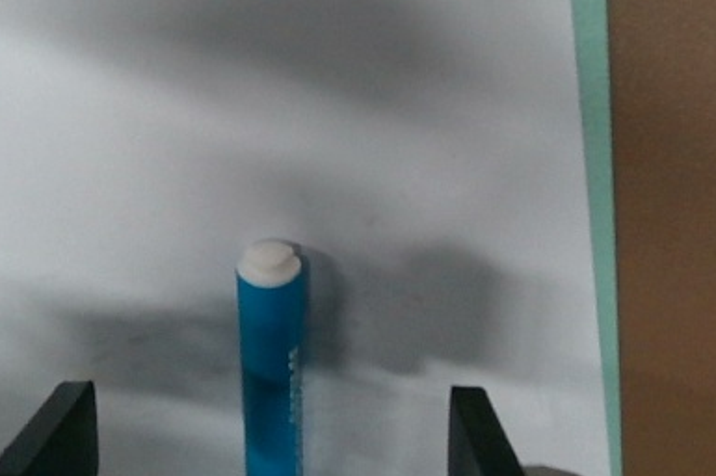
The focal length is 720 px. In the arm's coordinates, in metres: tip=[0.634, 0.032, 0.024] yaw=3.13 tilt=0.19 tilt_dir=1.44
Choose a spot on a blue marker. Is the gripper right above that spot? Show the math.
Blue marker: pixel (274, 428)
Spot straight below the gripper: (282, 383)
Offset right in the image ≈ -0.003 m
Offset up in the image ≈ -0.014 m
Image right, in the arm's axes = (cos(yaw), sin(yaw)) = (cos(3.13), sin(3.13)) = (-1.000, 0.012)
Image up, in the arm's axes = (-sin(yaw), cos(yaw)) = (-0.012, -1.000)
Move = offset right × image right + offset up × image up = -0.003 × (-1.000, 0.012) + (-0.014) × (-0.012, -1.000) = (0.003, 0.014) m
Goal = tip + move = (0.634, 0.032) + (0.003, 0.014) = (0.637, 0.046) m
Length of the move = √(0.003² + 0.014²) = 0.014 m
Lined up (within 0.02 m)? 0.014 < 0.02, so yes
